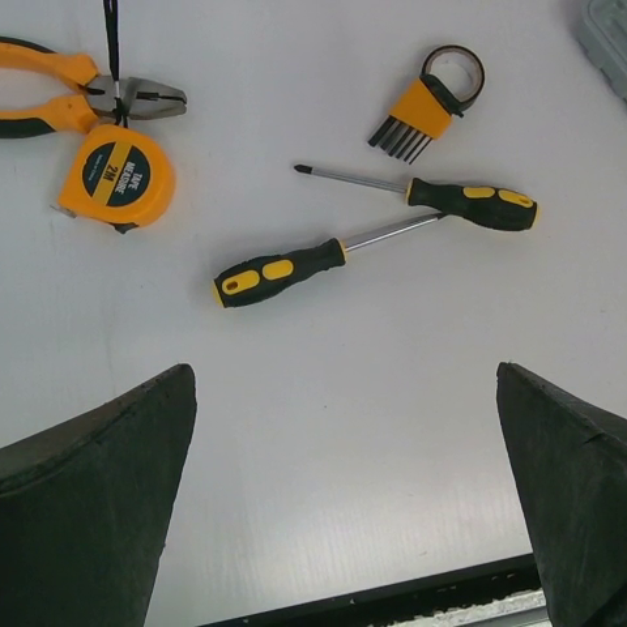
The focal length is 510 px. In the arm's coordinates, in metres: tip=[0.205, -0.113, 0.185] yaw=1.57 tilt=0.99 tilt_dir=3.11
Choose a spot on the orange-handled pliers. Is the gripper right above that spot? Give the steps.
Orange-handled pliers: pixel (146, 98)
Spot straight below the gripper: (334, 374)
Gap right in the image ~ -0.116 m
Gap up in the image ~ 0.172 m
Image right, in the arm's axes = (cos(yaw), sin(yaw)) = (cos(1.57), sin(1.57)) = (0.001, 1.000)
Image up, in the arm's axes = (-sin(yaw), cos(yaw)) = (-1.000, 0.001)
Move = gap right * image right + gap up * image up = -0.116 * (0.001, 1.000) + 0.172 * (-1.000, 0.001) = (-0.172, -0.116) m
Goal = tip + move = (0.205, -0.113) + (-0.172, -0.116) = (0.033, -0.229) m
Distance to move = sqrt((-0.172)**2 + (-0.116)**2) = 0.207 m
Lined up (within 0.02 m)? 0.207 >= 0.02, so no
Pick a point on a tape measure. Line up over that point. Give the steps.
Tape measure: pixel (120, 179)
Spot straight below the gripper: (334, 374)
Gap right in the image ~ -0.128 m
Gap up in the image ~ 0.118 m
Image right, in the arm's axes = (cos(yaw), sin(yaw)) = (cos(1.57), sin(1.57)) = (0.001, 1.000)
Image up, in the arm's axes = (-sin(yaw), cos(yaw)) = (-1.000, 0.001)
Move = gap right * image right + gap up * image up = -0.128 * (0.001, 1.000) + 0.118 * (-1.000, 0.001) = (-0.118, -0.128) m
Goal = tip + move = (0.205, -0.113) + (-0.118, -0.128) = (0.087, -0.241) m
Distance to move = sqrt((-0.118)**2 + (-0.128)**2) = 0.174 m
Already lined up (within 0.02 m)? 0.174 >= 0.02, so no
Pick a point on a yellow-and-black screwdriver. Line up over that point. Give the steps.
Yellow-and-black screwdriver: pixel (493, 208)
Spot straight below the gripper: (334, 374)
Gap right in the image ~ 0.098 m
Gap up in the image ~ 0.101 m
Image right, in the arm's axes = (cos(yaw), sin(yaw)) = (cos(1.57), sin(1.57)) = (0.001, 1.000)
Image up, in the arm's axes = (-sin(yaw), cos(yaw)) = (-1.000, 0.001)
Move = gap right * image right + gap up * image up = 0.098 * (0.001, 1.000) + 0.101 * (-1.000, 0.001) = (-0.101, 0.098) m
Goal = tip + move = (0.205, -0.113) + (-0.101, 0.098) = (0.104, -0.015) m
Distance to move = sqrt((-0.101)**2 + 0.098**2) = 0.141 m
Already lined up (within 0.02 m)? 0.141 >= 0.02, so no
